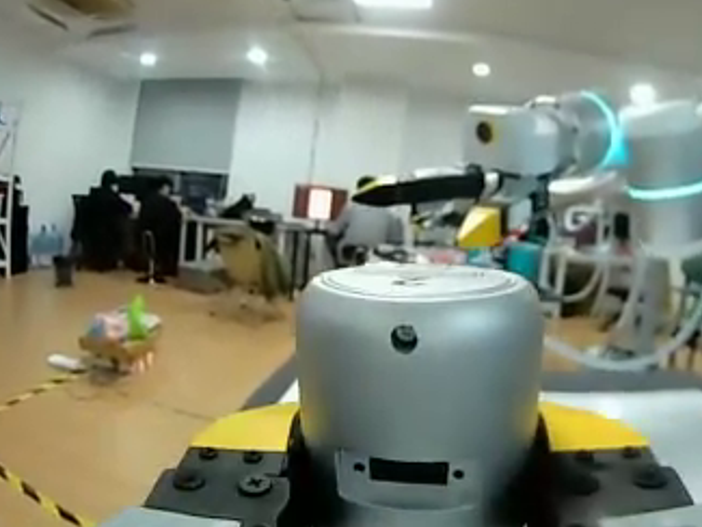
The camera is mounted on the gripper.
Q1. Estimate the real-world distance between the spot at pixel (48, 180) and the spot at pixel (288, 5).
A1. ~10.9 ft

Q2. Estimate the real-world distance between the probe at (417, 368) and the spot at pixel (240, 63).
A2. ~17.2 ft

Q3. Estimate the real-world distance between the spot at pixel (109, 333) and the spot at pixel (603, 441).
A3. ~8.2 ft

